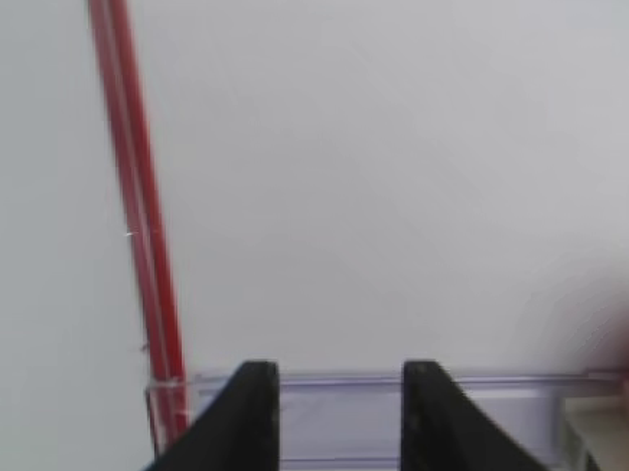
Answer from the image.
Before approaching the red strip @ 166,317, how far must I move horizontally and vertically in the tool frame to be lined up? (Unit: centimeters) Left by 5.4 centimeters and down by 3.3 centimeters
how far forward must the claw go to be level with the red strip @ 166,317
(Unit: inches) 4.0 inches
